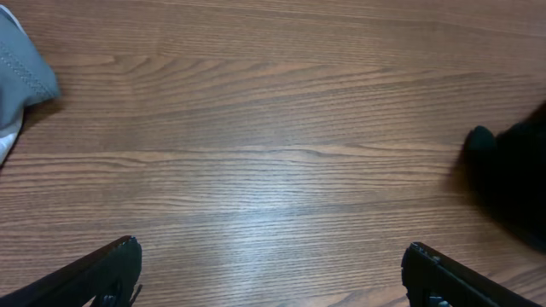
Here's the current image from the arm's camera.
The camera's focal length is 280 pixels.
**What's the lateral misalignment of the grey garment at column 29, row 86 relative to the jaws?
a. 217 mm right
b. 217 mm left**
b.

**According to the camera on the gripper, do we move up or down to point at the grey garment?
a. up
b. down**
a.

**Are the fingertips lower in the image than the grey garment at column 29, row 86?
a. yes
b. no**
a.

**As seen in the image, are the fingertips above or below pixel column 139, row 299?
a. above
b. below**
a.

